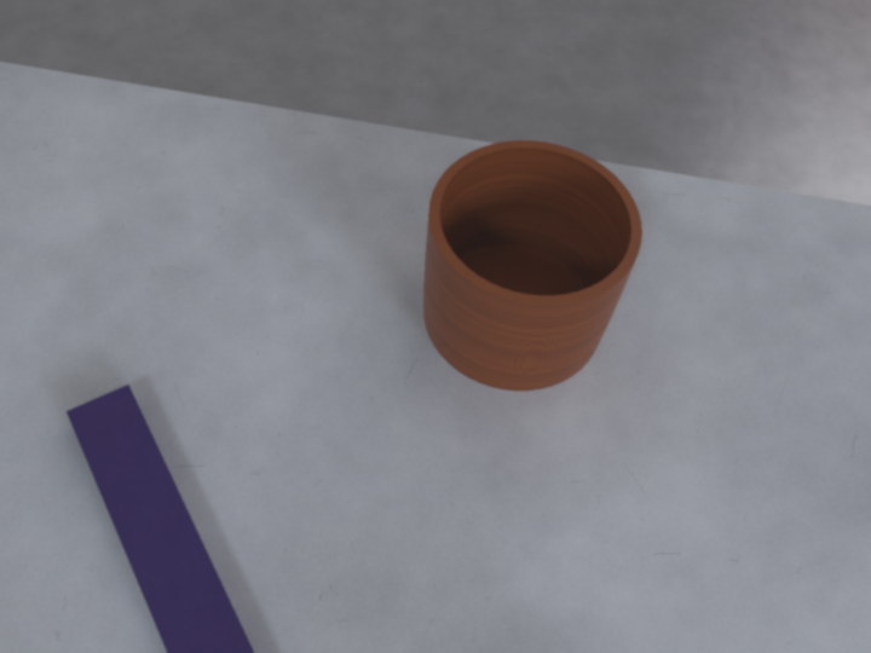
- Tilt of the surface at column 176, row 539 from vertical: 90°
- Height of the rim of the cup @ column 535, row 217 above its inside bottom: 5.0 cm
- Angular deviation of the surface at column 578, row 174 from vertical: 0°
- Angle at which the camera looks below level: 56°
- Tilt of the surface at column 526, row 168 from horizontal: 90°
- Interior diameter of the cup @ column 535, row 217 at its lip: 6.1 cm
